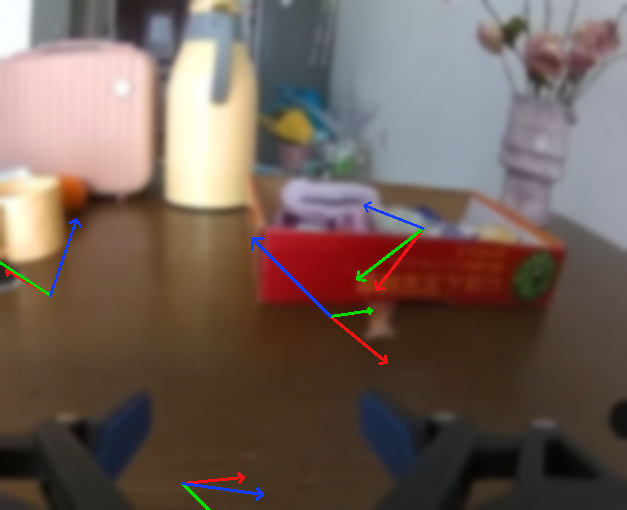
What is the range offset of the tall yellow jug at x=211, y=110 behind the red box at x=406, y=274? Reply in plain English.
That's about 189 mm.
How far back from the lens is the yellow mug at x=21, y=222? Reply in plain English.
Maybe 409 mm.
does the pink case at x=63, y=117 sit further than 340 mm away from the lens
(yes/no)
Yes
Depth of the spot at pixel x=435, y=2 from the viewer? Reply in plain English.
It's 1590 mm away.
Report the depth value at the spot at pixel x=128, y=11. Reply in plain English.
4141 mm, roughly.
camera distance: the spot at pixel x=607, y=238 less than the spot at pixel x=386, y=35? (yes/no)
Yes
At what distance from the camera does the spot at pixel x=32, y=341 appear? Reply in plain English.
I'd say 301 mm.
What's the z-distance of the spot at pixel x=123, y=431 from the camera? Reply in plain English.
That's 105 mm.
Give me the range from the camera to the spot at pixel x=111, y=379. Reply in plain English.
276 mm.
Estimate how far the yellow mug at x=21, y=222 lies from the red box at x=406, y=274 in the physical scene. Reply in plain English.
Somewhere around 393 mm.
